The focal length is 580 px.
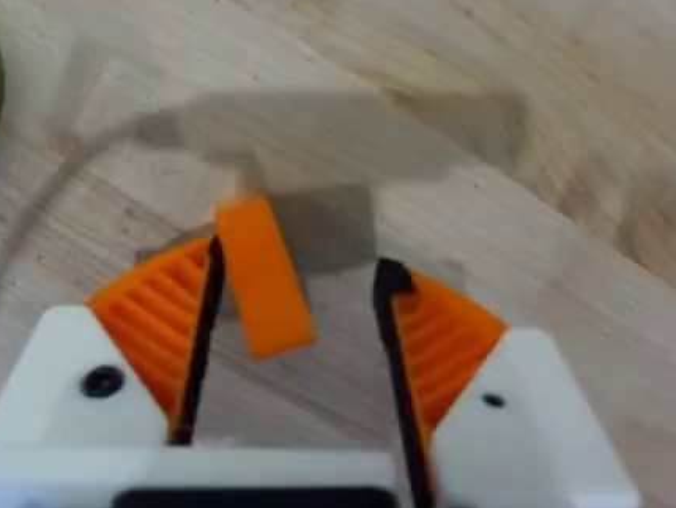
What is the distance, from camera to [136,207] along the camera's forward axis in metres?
0.23

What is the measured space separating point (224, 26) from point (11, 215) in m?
0.11

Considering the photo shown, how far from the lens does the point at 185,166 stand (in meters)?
0.23

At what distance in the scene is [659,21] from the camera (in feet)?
0.86

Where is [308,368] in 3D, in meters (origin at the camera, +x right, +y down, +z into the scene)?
(-0.014, 0.051, 0.259)

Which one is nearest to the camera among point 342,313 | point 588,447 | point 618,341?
point 588,447

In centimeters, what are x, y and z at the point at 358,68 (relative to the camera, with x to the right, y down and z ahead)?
(0.8, -7.7, 23.9)

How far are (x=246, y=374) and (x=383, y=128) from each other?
0.12m

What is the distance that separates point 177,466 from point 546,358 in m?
0.11

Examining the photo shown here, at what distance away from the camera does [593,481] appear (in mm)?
126

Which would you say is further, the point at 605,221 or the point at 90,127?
the point at 605,221

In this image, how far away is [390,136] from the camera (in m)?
0.25

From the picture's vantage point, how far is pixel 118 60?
0.720 ft

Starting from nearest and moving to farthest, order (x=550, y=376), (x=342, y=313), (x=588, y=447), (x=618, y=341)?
(x=588, y=447), (x=550, y=376), (x=342, y=313), (x=618, y=341)

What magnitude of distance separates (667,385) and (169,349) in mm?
252

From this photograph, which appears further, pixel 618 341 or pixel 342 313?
pixel 618 341

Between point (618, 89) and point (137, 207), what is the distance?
216mm

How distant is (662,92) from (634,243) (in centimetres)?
6.9

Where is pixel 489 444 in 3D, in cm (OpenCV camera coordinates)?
(3.5, 4.4, 13.8)

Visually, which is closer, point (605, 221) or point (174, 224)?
point (174, 224)

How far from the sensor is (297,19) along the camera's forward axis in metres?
0.23

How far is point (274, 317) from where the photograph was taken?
185mm

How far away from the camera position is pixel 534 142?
261 mm
